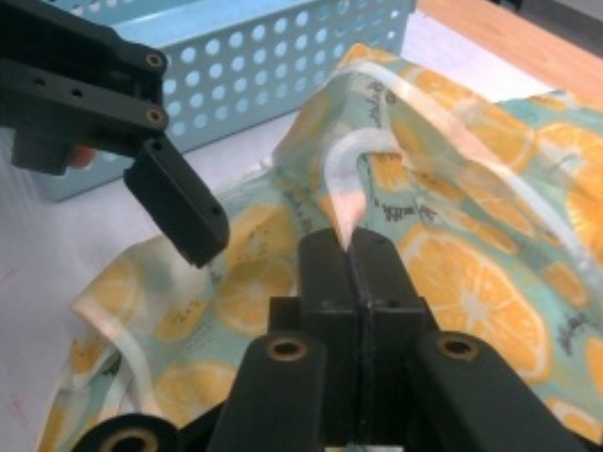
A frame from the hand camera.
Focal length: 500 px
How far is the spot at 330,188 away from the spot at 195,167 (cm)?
21.3
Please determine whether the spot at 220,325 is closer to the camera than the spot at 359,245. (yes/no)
No
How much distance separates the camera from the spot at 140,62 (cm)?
16.3
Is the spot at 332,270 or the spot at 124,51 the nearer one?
spot at 332,270
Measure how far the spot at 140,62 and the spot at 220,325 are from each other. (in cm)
12.0
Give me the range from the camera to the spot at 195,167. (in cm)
32.4
